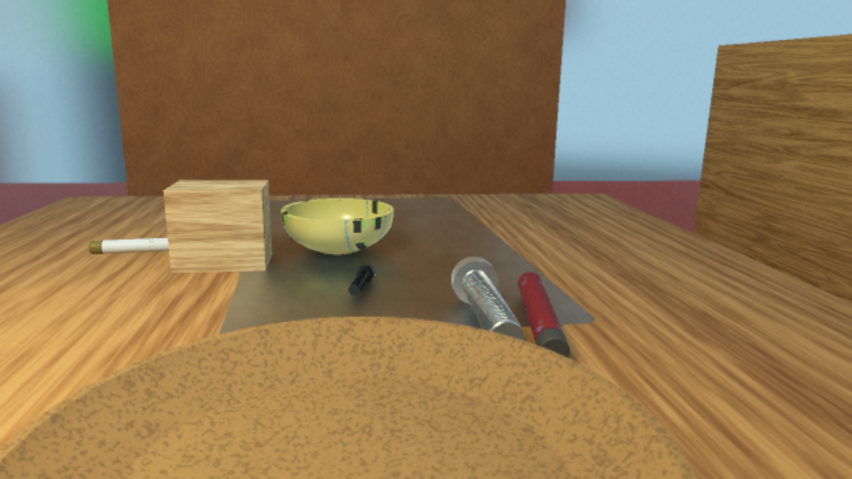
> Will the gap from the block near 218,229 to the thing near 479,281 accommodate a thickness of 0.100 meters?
Yes
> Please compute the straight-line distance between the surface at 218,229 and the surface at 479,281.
0.211 meters
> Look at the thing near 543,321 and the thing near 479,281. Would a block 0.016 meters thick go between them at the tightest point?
No
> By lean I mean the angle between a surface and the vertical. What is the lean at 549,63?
0 deg
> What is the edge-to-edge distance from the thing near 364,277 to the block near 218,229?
0.076 meters
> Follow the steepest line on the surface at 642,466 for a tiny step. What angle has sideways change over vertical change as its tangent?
56 deg
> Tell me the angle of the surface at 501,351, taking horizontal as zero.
37 deg
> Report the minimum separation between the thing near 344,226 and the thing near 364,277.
0.043 meters
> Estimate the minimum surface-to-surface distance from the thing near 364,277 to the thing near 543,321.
0.106 meters
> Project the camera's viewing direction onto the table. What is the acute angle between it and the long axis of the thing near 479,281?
6 deg
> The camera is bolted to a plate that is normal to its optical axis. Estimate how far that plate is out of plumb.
15 deg
